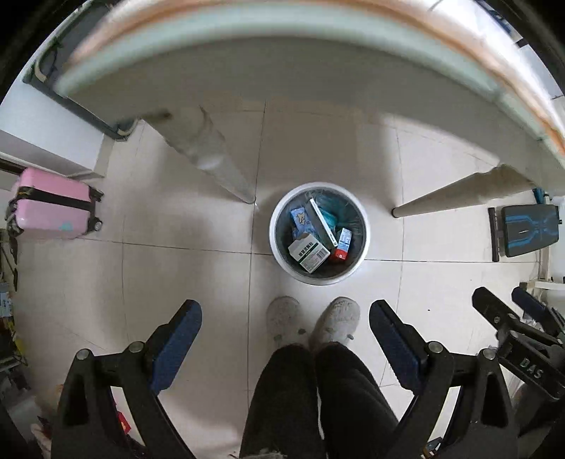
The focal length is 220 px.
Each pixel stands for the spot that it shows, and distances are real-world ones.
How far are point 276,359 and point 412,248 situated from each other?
2.123ft

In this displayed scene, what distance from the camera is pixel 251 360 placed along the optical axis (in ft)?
2.414

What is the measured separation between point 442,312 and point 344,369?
0.615 meters

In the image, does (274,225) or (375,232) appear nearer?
(274,225)

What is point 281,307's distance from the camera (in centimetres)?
69.8

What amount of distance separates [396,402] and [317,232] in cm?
95.6

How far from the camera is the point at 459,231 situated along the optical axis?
0.759m

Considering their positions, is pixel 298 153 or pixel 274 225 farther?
pixel 298 153

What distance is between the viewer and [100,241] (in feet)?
2.428

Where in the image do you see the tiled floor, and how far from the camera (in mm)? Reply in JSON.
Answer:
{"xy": [176, 275], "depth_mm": 738}

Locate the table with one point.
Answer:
(283, 71)

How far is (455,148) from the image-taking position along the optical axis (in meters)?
0.775

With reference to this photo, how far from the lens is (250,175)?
0.757 m

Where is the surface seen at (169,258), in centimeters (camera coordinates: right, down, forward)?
(-43.5, 7.1, 74.0)

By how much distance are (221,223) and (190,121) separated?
0.561 metres

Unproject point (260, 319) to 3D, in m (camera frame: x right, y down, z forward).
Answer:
(-0.084, 0.284, 0.739)

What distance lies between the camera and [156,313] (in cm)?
73.3

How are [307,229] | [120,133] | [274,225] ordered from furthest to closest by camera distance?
1. [120,133]
2. [307,229]
3. [274,225]

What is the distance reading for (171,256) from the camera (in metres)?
0.740
